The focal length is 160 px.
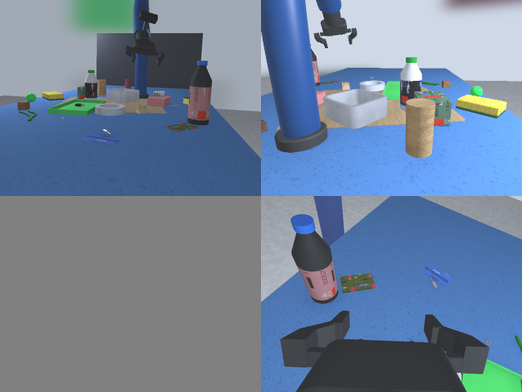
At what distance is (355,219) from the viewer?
1868mm

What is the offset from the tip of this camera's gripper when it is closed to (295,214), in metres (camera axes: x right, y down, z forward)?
(-1.068, -0.917, 1.555)

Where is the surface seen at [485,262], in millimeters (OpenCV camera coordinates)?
(345, -117, 569)

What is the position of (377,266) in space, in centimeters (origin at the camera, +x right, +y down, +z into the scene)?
(-4.3, -8.3, 46.0)

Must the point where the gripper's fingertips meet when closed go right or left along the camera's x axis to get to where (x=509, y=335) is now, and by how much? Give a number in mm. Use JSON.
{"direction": "right", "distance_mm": 316}

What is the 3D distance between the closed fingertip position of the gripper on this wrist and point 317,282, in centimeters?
19.6

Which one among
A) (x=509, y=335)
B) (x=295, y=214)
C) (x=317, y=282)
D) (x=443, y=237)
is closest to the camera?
(x=317, y=282)

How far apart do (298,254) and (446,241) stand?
1.696 feet

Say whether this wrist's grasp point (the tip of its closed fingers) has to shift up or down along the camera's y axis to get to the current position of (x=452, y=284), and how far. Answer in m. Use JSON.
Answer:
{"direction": "up", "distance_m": 0.060}

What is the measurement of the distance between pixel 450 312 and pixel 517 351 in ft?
0.609

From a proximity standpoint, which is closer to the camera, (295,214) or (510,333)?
(510,333)

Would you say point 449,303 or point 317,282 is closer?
point 317,282

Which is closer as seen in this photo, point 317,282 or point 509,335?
point 317,282

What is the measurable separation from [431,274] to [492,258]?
0.289m

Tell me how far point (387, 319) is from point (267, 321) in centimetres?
25.1

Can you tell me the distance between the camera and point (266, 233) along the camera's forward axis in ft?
4.888

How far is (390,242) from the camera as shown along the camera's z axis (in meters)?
0.532

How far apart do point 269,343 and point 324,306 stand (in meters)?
0.122

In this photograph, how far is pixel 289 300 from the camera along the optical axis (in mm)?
353

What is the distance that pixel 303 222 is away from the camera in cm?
22.4

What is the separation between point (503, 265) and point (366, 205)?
200.7 cm

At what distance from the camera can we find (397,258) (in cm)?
49.3

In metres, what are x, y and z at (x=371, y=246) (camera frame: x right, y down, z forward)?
(-0.064, -0.154, 0.504)

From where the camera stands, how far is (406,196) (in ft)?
2.441

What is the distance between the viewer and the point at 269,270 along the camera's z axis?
4.183 feet

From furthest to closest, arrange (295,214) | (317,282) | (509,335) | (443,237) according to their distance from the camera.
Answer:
(295,214) → (443,237) → (509,335) → (317,282)

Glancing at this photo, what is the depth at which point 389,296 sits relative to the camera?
0.409m
